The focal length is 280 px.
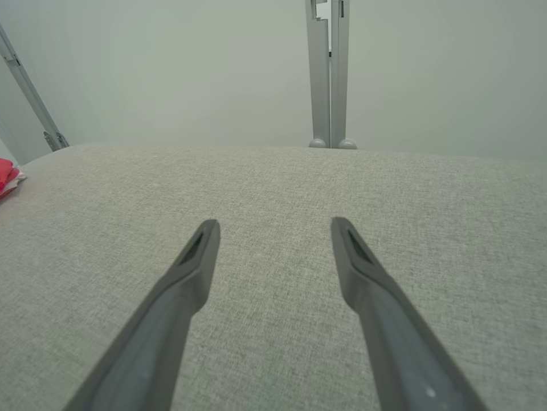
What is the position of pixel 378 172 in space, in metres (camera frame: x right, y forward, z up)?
(0.095, 0.260, 0.030)

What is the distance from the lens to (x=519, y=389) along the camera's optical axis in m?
0.110

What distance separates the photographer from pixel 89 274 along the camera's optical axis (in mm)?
193

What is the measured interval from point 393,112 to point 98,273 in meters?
0.547

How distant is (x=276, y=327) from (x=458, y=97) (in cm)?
53.2

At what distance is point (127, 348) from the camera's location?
6.0 centimetres

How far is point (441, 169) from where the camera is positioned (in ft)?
0.825

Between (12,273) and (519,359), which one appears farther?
(12,273)

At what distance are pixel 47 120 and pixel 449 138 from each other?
125.3cm

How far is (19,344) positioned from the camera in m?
0.156

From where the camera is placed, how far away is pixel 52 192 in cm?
31.0

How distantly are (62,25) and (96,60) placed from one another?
0.124 m

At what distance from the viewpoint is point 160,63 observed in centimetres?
67.8

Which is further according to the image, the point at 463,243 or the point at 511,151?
the point at 511,151

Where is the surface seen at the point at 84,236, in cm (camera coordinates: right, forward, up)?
(-15.8, 22.9, -2.6)

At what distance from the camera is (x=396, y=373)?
0.063 m

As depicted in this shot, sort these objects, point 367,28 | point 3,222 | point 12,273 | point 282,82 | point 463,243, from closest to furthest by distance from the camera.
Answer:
point 463,243 < point 12,273 < point 3,222 < point 367,28 < point 282,82

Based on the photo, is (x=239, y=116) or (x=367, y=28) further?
(x=239, y=116)

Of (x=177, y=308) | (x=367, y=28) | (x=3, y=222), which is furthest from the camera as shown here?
(x=367, y=28)

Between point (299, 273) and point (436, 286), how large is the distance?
7.3cm

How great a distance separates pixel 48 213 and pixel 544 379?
0.376 m

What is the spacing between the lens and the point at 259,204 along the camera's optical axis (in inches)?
9.14

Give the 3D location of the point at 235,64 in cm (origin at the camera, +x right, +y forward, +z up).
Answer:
(-8.4, 60.9, 30.6)
